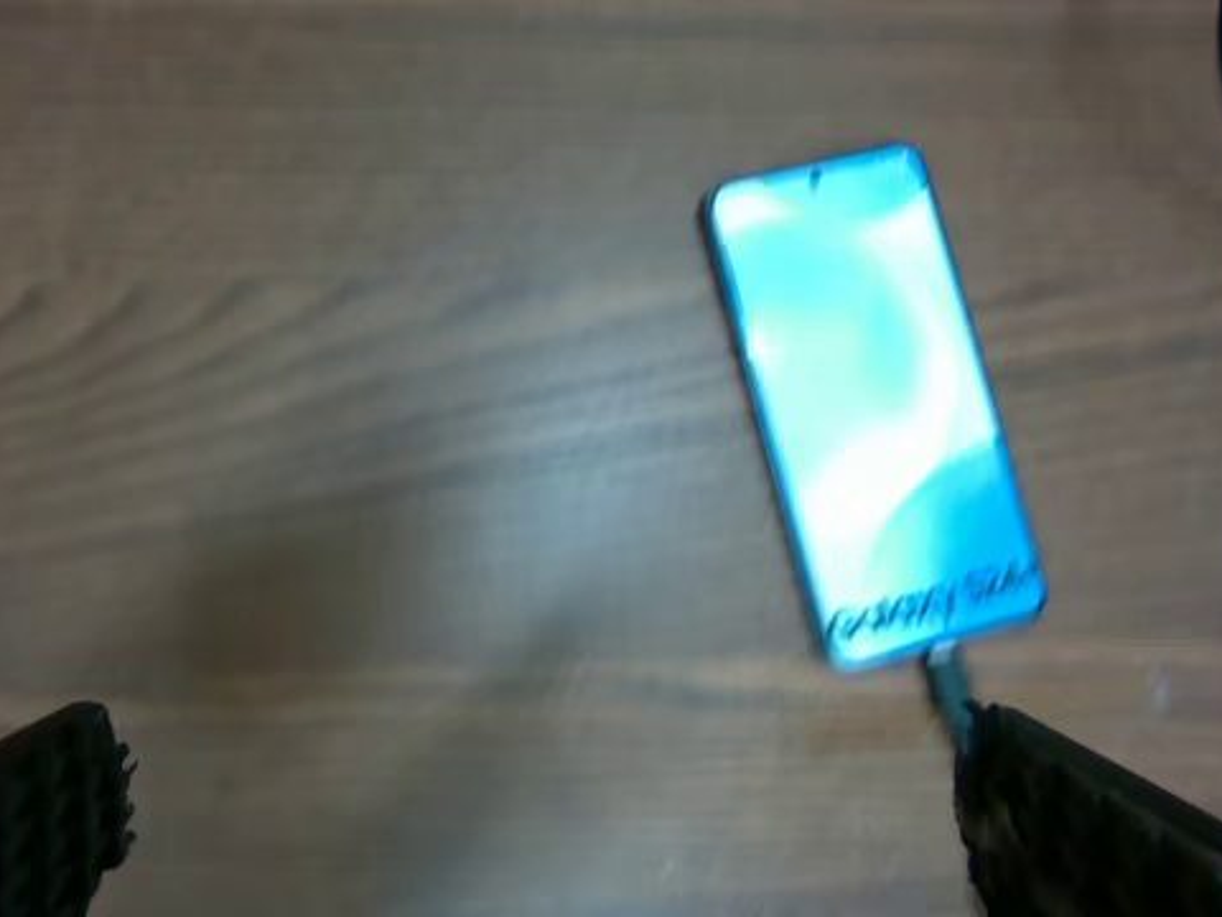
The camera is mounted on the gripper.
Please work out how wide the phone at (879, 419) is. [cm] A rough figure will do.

8

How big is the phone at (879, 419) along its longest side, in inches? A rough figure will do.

6

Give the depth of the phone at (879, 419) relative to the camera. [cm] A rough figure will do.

26

